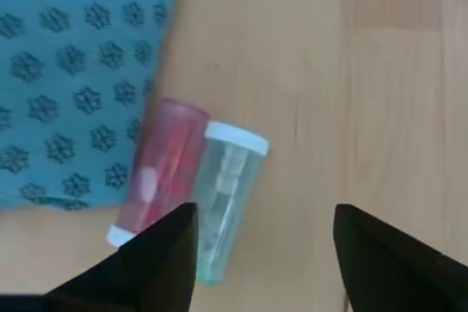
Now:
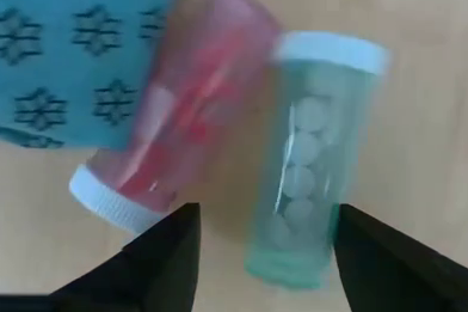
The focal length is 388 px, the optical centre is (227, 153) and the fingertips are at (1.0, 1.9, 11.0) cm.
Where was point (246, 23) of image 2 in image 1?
[189, 119]
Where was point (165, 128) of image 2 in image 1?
[156, 192]
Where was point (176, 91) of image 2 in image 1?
[158, 168]
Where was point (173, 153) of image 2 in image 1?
[165, 206]
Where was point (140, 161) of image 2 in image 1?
[145, 214]
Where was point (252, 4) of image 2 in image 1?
[191, 107]
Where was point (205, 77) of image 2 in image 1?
[172, 156]
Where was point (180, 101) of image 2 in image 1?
[161, 173]
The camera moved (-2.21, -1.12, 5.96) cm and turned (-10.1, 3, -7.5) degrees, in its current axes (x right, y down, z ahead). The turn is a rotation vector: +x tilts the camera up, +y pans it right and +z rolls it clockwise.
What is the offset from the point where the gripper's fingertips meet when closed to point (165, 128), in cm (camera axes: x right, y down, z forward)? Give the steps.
Match in image 1: (156, 192)
Lens distortion: small
Corrected for the turn = (156, 192) rotated by (10.1, -3, 7.5) degrees = (135, 113)
Parallax in x = 135 - 165 = -30 px
Pixels from centre = 135 - 227 = -92 px
Depth = (focal length · move right - pixels from centre · move ahead) / parallax = (388 · (-2.21) - (-92) · 5.96) / (-30) = (-857.48 - (-548.32)) / (-30) = -309.16 / (-30) = 10.3 cm
Right of the camera = (x - centre x) · depth / focal length = (165 - 227) · 10.3 / 388 = -1.6 cm
Down from the camera = (y - centre y) · depth / focal length = (128 - 153) · 10.3 / 388 = -0.7 cm
From the fingertips = (right, down, depth) - fingertips = (-1.6, -0.7, 10.3) - (1.0, 1.9, 11.0) = (-2.6, -2.6, -0.7) cm
Is that point where the fingertips would close? no
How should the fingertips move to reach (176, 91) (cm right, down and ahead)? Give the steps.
Match in image 1: (158, 168)
Lens distortion: small
Corrected for the turn = (158, 168) rotated by (10.1, -3, 7.5) degrees = (139, 88)
Parallax in x = 139 - 176 = -37 px
Pixels from centre = 139 - 227 = -88 px
Depth = (focal length · move right - pixels from centre · move ahead) / parallax = (388 · (-2.21) - (-88) · 5.96) / (-37) = (-857.48 - (-524.48)) / (-37) = -333 / (-37) = 9.0 cm
Right of the camera = (x - centre x) · depth / focal length = (176 - 227) · 9.0 / 388 = -1.2 cm
Down from the camera = (y - centre y) · depth / focal length = (91 - 153) · 9.0 / 388 = -1.4 cm
From the fingertips = (right, down, depth) - fingertips = (-1.2, -1.4, 9.0) - (1.0, 1.9, 11.0) = (-2.2, -3.3, -2.0) cm
Is that point where the fingertips would close? no
